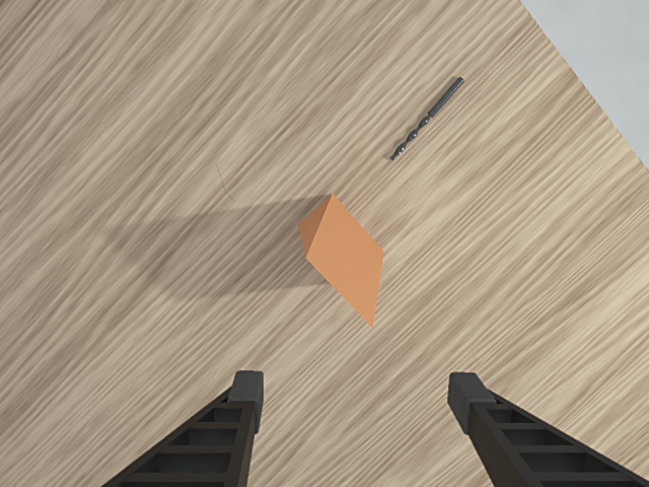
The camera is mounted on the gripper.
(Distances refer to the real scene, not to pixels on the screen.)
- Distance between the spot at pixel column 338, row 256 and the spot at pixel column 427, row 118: 109 millimeters
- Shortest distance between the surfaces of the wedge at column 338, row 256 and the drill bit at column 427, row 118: 43 millimeters
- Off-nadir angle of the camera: 16°
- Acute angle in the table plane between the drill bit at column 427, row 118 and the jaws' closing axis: 50°
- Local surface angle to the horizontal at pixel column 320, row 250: 68°
